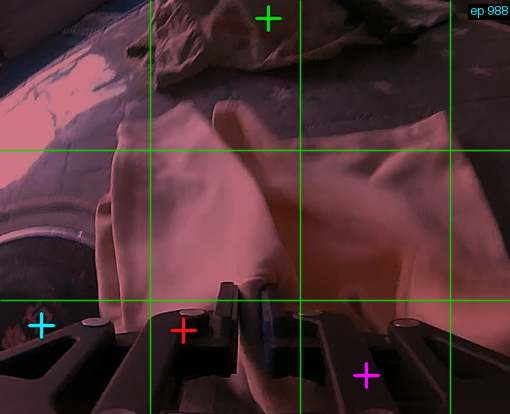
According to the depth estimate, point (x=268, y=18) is 43 centimetres from the camera.
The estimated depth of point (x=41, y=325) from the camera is 28 centimetres.
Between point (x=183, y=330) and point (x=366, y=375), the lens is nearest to point (x=366, y=375).
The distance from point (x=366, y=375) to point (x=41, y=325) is 27 centimetres.
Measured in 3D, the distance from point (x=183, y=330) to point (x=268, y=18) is 40 centimetres.
